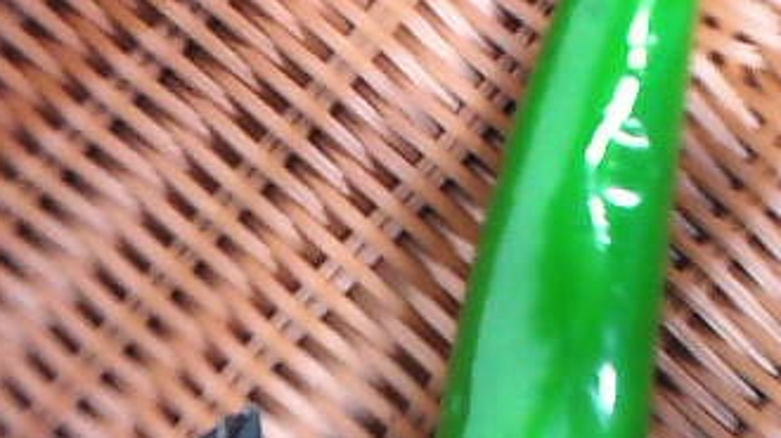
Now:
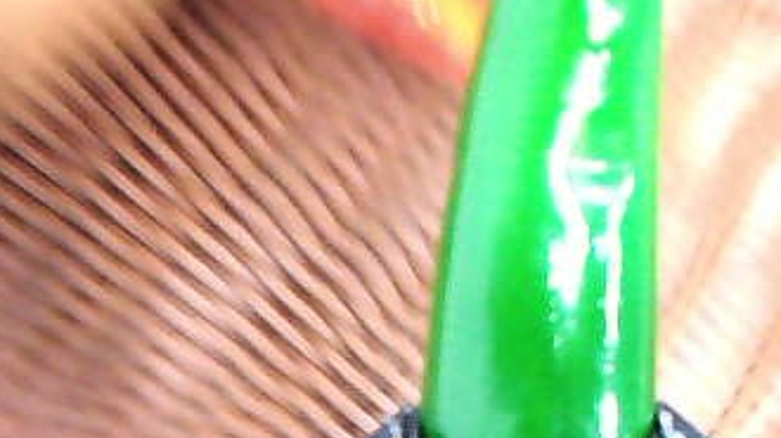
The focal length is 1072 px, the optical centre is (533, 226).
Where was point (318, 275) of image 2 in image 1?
[243, 154]
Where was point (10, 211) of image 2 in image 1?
out of view
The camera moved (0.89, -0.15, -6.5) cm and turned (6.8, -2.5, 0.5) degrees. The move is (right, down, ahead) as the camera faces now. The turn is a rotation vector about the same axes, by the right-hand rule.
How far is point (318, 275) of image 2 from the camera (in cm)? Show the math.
In image 1: (243, 154)
Lens distortion: small
Corrected for the turn = (243, 154) rotated by (-6.8, 2.5, -0.5) degrees = (293, 284)
Disparity in x = 293 - 318 = -25 px
Pixels from centre = 293 - 533 = -240 px
Depth = (focal length · move right - pixels from centre · move ahead) / disparity = (1072 · 0.89 - (-240) · (-6.5)) / (-25) = (954.08 - 1560) / (-25) = -605.92 / (-25) = 24.2 cm
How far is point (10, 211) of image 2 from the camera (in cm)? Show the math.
In image 1: out of view, so can't triangulate
Depth by eye ≈ 24.6 cm
